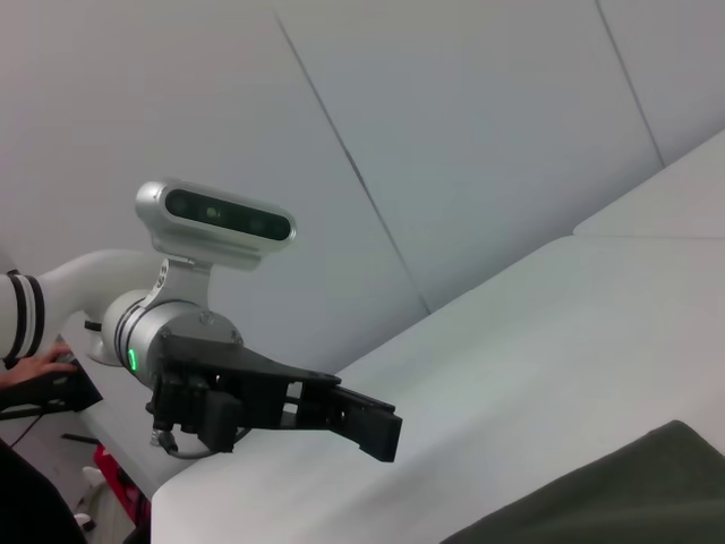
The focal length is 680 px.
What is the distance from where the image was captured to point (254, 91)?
830mm

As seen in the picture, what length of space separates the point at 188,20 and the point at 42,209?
27.3cm

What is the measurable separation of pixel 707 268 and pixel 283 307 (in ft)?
1.606

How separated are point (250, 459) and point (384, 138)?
1.395 ft

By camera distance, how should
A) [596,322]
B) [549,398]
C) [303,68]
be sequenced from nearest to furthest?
1. [549,398]
2. [596,322]
3. [303,68]

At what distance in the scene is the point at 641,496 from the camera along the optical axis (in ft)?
1.206

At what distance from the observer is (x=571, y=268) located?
76.7 cm

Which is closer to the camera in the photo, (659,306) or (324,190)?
(659,306)

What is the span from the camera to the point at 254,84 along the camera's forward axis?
829 millimetres

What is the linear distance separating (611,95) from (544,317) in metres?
0.418

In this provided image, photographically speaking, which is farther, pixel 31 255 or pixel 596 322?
pixel 31 255

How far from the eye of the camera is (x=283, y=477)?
0.638m

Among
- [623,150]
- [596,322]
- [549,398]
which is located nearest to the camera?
[549,398]

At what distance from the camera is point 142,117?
0.802 m

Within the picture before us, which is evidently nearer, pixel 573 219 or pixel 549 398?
pixel 549 398

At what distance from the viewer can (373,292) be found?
0.906 meters

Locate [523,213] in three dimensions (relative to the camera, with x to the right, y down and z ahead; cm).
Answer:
(21.1, -8.4, 93.6)

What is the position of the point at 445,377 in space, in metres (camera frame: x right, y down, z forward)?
(0.074, 0.100, 0.665)

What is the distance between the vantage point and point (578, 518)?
0.366m

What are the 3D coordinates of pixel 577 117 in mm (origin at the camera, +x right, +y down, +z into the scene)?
(281, -213, 934)

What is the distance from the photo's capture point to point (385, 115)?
2.872 ft

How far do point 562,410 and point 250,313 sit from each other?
463mm

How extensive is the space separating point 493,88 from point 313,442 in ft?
1.684
